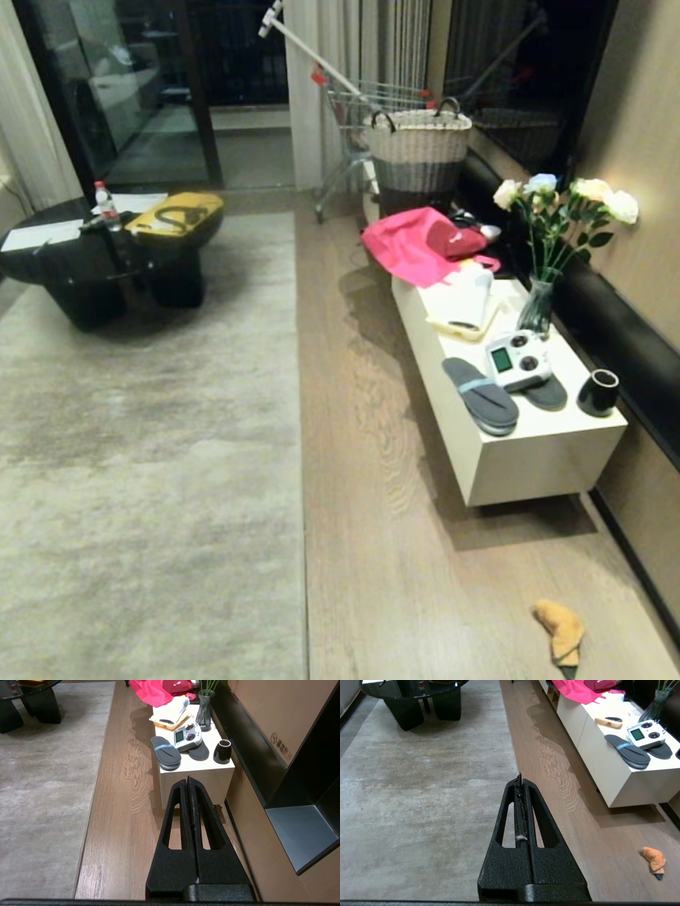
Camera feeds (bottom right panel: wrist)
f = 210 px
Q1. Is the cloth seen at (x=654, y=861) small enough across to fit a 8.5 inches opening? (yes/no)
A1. yes

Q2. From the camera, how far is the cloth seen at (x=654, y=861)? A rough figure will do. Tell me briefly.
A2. Close to 42 inches.

